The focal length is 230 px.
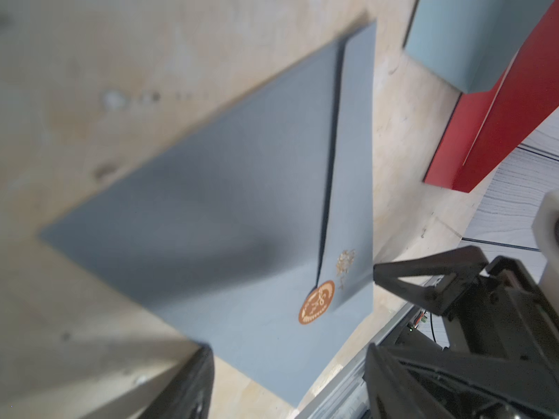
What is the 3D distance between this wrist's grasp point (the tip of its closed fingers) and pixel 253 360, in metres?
0.034

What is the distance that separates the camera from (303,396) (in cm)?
19.7

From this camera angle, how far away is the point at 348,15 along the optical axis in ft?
0.245

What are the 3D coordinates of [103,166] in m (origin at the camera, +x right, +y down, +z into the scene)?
(-0.036, -0.008, 0.049)

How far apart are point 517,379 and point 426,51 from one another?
15.4 centimetres

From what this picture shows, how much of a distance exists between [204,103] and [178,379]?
0.247 feet

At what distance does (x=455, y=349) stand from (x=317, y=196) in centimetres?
17.3

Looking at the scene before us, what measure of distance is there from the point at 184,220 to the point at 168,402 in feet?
0.152

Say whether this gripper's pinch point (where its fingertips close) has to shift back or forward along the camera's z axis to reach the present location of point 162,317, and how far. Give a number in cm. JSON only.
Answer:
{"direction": "back", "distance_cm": 2.0}

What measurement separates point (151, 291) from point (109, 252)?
0.017 metres

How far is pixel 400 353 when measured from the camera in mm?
132

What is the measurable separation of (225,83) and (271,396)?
6.89 inches

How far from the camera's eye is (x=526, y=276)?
0.153 meters

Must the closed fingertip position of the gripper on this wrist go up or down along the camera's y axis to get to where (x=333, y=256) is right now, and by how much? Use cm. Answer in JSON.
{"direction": "up", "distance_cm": 3.0}

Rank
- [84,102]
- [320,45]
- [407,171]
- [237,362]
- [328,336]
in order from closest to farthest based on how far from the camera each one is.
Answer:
[84,102]
[320,45]
[237,362]
[407,171]
[328,336]

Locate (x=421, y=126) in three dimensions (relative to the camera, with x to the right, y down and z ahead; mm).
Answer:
(86, -47, 143)

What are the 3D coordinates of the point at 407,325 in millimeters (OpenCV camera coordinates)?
(213, 182, 378)

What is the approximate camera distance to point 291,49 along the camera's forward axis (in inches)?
2.61

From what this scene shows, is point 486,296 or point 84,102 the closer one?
point 84,102

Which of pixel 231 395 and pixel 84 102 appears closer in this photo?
pixel 84 102

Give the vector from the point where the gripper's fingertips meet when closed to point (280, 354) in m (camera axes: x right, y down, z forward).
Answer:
(-0.001, 0.026, 0.044)

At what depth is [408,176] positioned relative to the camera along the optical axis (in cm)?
16.4

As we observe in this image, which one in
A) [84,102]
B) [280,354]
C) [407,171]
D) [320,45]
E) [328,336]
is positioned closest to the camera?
[84,102]

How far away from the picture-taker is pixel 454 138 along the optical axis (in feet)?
0.657

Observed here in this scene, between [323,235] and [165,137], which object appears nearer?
[165,137]

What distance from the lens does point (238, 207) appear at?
76 millimetres

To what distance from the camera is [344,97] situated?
0.287ft
